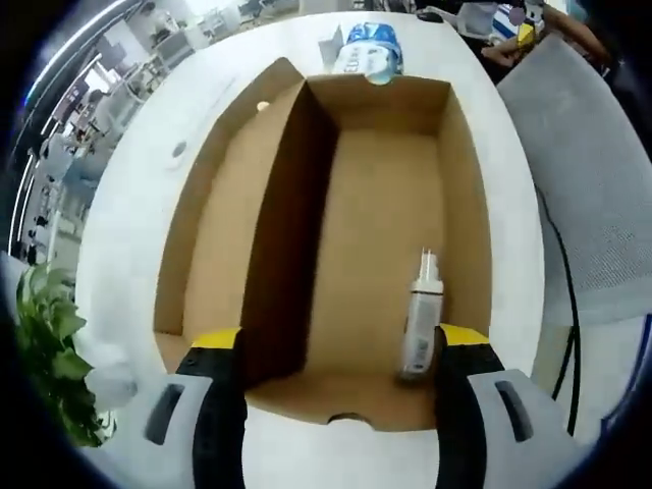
Quick one: depth of point (262, 254)?
5.6 in

Between point (514, 242) and point (402, 273), how far is it?
5.8 in

Estimate the distance from the camera to point (253, 142).
7.9 in

Would you say point (402, 273) lies more than 20 in from where the camera is?
No

Which of these two is further from the camera: point (409, 132), point (272, 255)?
Point (409, 132)

How far is point (205, 144) from where the picture was taken?
9.3 in

